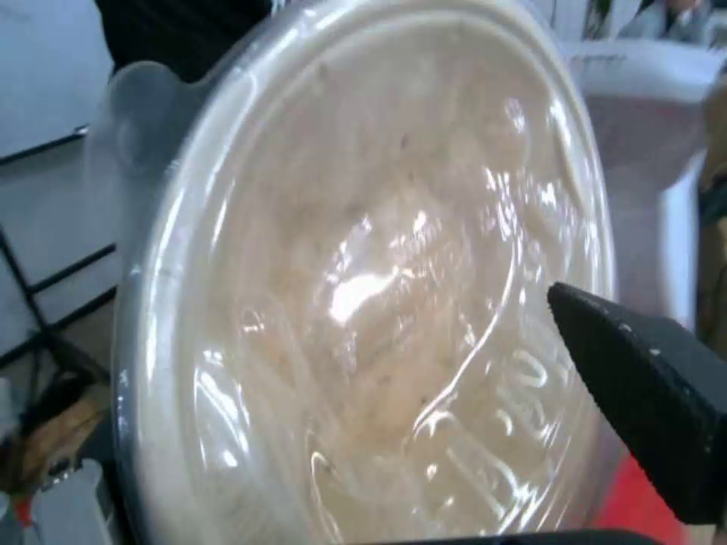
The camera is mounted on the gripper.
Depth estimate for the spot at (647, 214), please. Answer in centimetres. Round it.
The spot at (647, 214) has a depth from the camera of 31 centimetres.

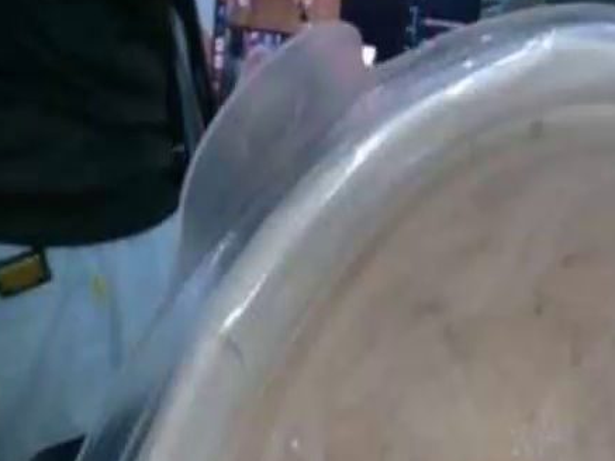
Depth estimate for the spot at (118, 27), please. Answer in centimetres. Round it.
The spot at (118, 27) has a depth from the camera of 80 centimetres.

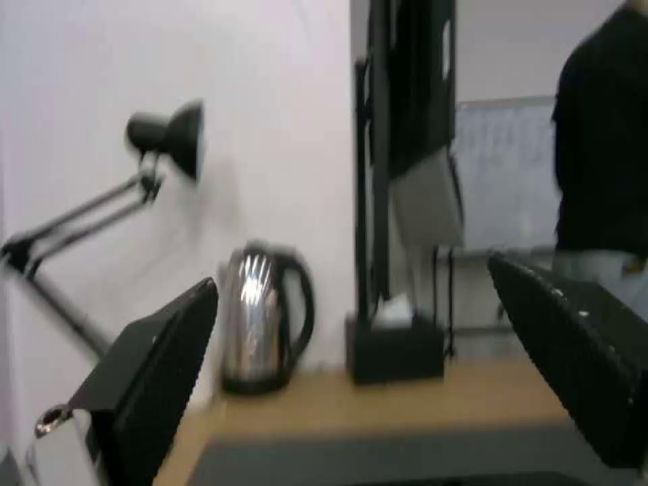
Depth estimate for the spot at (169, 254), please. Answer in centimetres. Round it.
The spot at (169, 254) has a depth from the camera of 81 centimetres.

